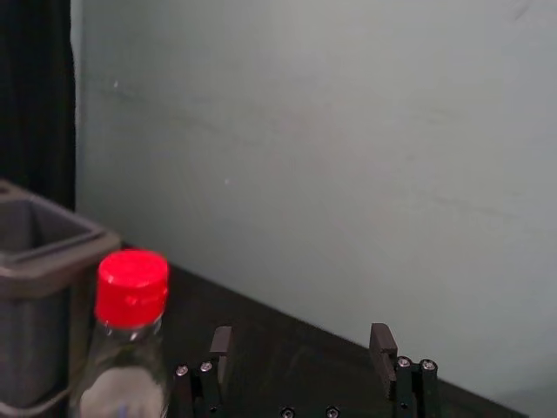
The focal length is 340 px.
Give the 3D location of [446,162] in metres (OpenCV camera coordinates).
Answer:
(0.294, -0.083, 0.593)

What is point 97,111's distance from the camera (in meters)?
0.830

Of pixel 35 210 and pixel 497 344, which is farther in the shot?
pixel 497 344

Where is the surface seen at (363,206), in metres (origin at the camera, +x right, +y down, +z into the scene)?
(0.166, -0.006, 0.664)

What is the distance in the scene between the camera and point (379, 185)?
0.644 m

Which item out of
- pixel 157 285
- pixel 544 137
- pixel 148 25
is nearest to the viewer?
pixel 157 285

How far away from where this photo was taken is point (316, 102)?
2.119 feet

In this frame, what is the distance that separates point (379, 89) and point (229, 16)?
32.3 cm

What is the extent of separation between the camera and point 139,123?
31.29 inches

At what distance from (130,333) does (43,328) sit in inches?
2.43

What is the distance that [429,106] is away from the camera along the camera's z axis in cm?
58.1

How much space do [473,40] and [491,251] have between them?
0.354m

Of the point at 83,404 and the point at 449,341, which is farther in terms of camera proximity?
the point at 449,341

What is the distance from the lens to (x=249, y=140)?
0.712m

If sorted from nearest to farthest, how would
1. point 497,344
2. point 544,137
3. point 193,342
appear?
point 193,342 → point 544,137 → point 497,344

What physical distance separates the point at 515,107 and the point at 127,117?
77.9 centimetres

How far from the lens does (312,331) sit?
408 mm

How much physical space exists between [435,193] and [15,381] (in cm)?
61.6

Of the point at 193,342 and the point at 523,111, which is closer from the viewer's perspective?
the point at 193,342

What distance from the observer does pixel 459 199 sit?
601 mm

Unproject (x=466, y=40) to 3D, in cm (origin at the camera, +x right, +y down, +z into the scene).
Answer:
(30.0, -26.9, 53.8)

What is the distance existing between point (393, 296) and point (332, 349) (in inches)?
13.76

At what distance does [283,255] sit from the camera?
0.752m
